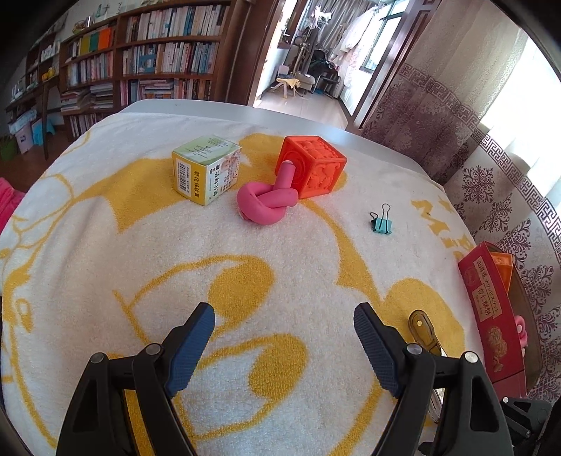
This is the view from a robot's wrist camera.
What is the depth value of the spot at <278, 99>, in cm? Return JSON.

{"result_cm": 264.1}

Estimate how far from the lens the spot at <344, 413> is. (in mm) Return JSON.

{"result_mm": 108}

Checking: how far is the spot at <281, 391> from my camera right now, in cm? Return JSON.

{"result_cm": 11.1}

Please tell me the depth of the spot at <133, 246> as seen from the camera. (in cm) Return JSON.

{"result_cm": 14.0}

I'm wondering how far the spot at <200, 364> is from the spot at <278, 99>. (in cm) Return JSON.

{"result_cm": 338.5}

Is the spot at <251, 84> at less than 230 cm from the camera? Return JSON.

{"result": true}

